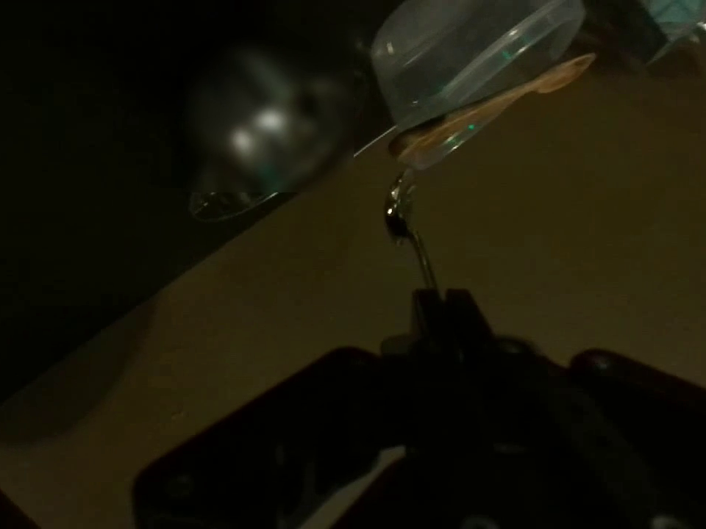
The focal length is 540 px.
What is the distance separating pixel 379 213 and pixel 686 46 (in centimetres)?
46.9

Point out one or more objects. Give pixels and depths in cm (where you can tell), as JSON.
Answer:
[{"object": "shiny metal spoon", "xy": [397, 214]}, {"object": "plastic tub", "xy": [454, 56], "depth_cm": 35.3}, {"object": "wooden spoon", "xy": [491, 107], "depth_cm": 39.3}]

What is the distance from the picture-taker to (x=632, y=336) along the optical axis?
0.639m

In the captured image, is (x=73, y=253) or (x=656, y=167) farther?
(x=656, y=167)

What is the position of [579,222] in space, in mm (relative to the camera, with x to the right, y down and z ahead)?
(274, -51, 662)

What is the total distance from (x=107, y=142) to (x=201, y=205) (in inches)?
2.66

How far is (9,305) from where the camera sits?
384mm

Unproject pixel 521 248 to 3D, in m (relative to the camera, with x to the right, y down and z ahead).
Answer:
(0.200, -0.019, 0.650)

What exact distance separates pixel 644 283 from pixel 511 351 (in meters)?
0.611

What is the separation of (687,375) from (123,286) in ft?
2.059

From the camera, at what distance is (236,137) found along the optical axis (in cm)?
25.8

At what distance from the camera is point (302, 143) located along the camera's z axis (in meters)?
0.320

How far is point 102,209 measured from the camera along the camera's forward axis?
1.184 ft

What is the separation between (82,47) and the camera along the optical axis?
0.231 meters

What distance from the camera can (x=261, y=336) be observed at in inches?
23.51

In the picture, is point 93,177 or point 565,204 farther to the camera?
point 565,204

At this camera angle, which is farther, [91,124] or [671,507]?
[91,124]

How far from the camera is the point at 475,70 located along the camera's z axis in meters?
0.344
